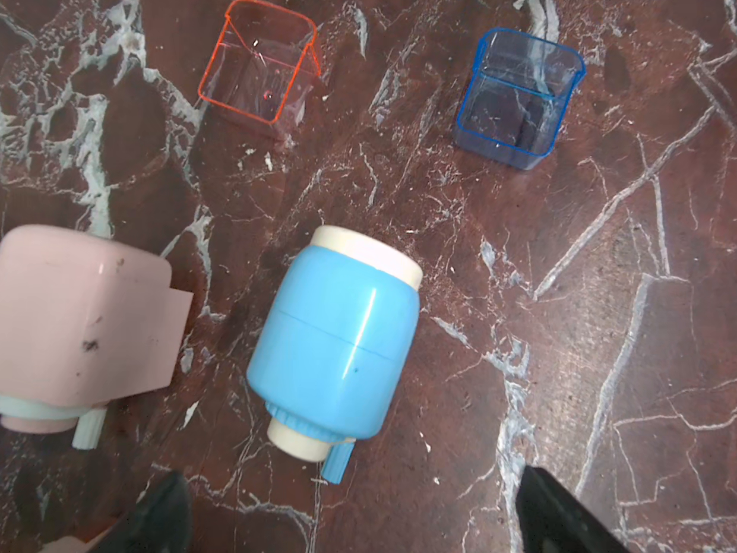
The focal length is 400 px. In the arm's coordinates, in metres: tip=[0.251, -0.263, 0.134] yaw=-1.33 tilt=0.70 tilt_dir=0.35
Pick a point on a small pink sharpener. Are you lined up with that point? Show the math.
Small pink sharpener: at (79, 325)
Going straight down, the gripper lands at: (366, 441)
Gap right in the picture ≈ -0.112 m
Gap up in the picture ≈ 0.039 m
Picture right, in the arm's axes = (cos(yaw), sin(yaw)) = (cos(-1.33), sin(-1.33)) = (0.238, -0.971)
Picture up, in the arm's axes = (-sin(yaw), cos(yaw)) = (0.971, 0.238)
Move = gap right × picture right + gap up × picture up = -0.112 × (0.238, -0.971) + 0.039 × (0.971, 0.238) = (0.011, 0.118) m
Target = tip + move = (0.251, -0.263) + (0.011, 0.118) = (0.262, -0.145) m
Distance to move = √(0.011² + 0.118²) = 0.119 m
Lined up (within 0.02 m)? 0.119 ≥ 0.02, so no
